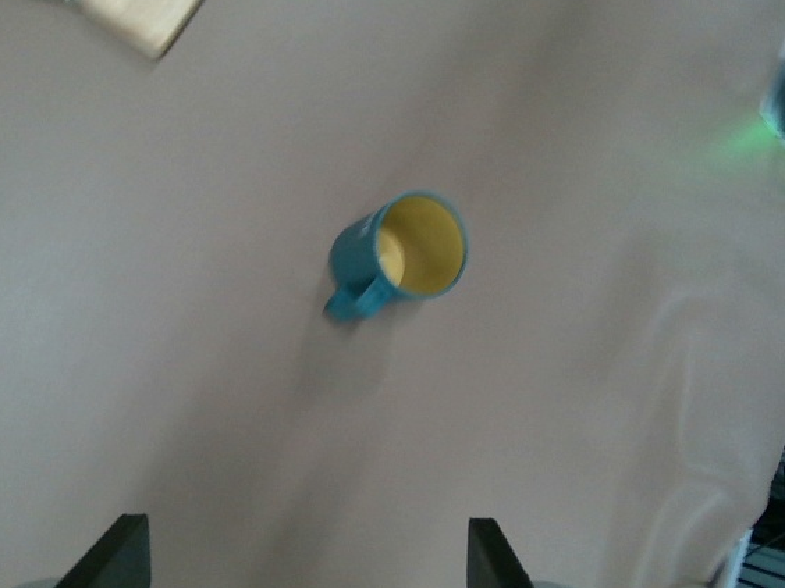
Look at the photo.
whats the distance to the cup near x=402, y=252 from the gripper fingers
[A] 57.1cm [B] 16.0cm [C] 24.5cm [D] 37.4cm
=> D
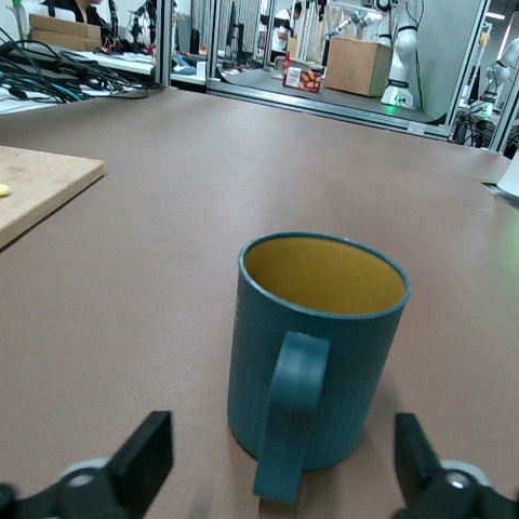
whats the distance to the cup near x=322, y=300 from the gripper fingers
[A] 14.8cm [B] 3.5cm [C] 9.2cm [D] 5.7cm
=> C
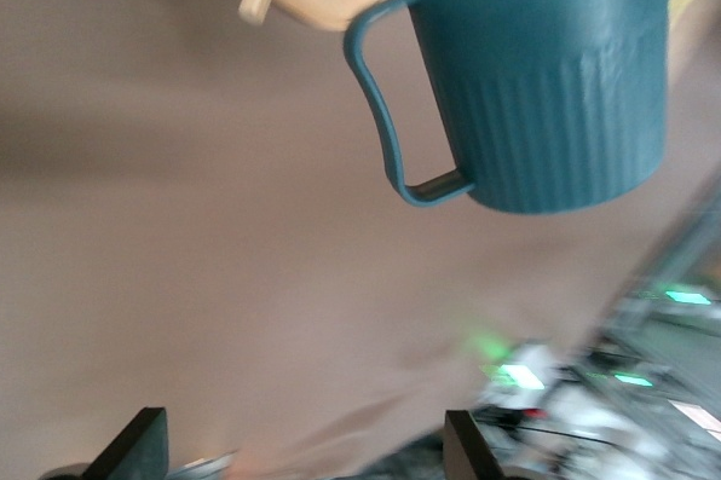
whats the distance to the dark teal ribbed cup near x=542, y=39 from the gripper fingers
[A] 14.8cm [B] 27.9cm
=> A
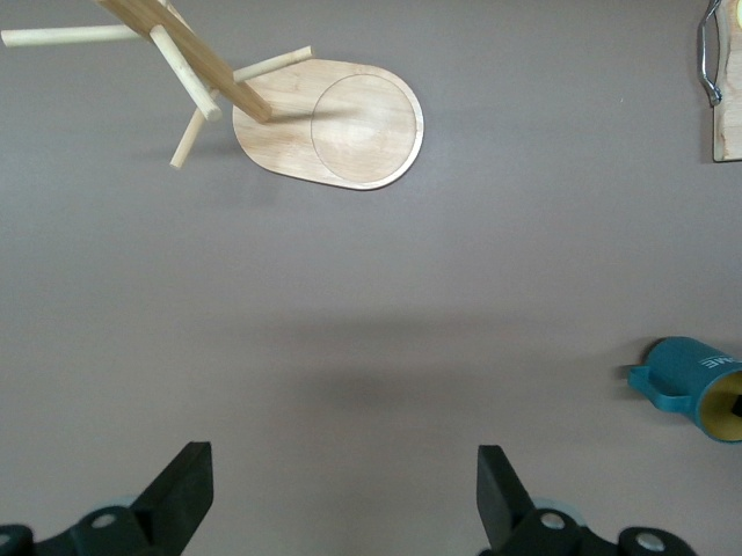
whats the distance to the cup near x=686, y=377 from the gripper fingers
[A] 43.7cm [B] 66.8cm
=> A
